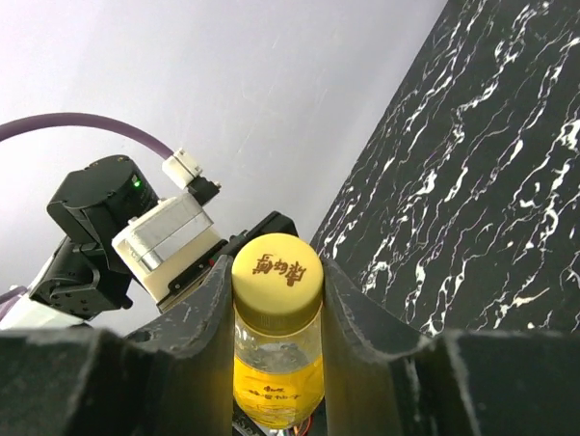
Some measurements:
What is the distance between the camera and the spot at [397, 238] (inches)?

22.3

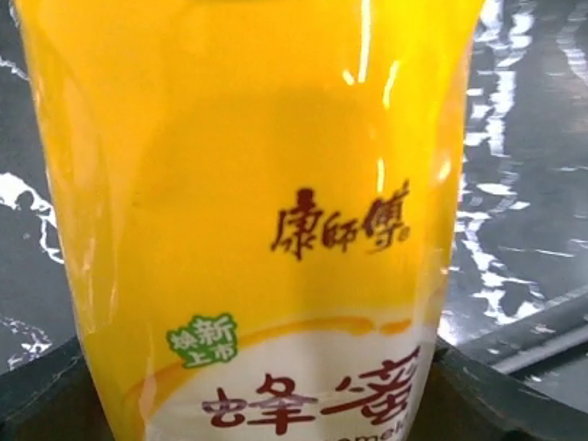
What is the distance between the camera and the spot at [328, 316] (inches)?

2.9

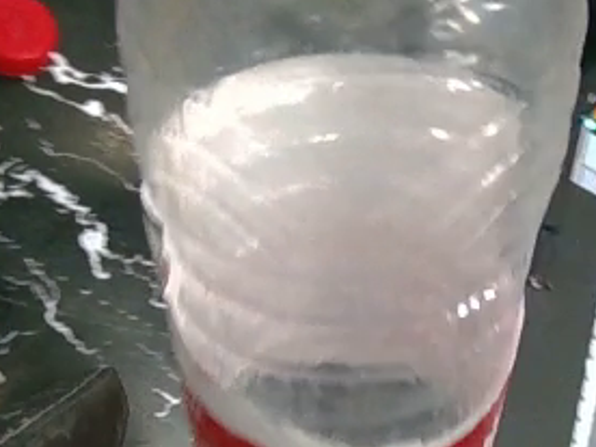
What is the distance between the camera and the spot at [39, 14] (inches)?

13.7

